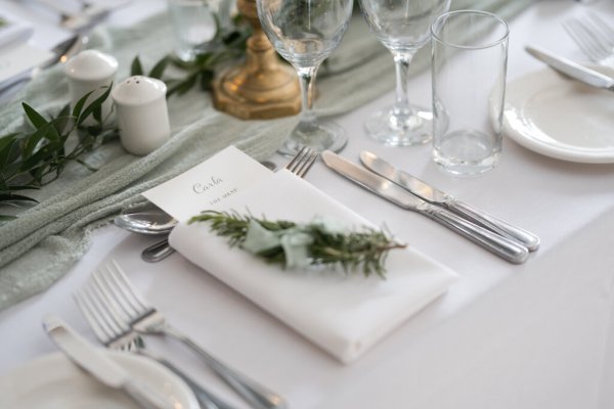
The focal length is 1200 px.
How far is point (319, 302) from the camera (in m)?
0.826
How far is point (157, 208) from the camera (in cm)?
95.7
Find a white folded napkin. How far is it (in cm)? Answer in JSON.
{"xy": [315, 290], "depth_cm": 83.4}
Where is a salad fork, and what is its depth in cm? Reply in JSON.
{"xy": [293, 167], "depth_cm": 99.9}
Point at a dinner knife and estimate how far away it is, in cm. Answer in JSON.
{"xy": [426, 210], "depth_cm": 94.3}
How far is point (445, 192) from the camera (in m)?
0.973
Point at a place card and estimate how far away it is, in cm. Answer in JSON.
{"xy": [208, 184], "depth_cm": 97.1}
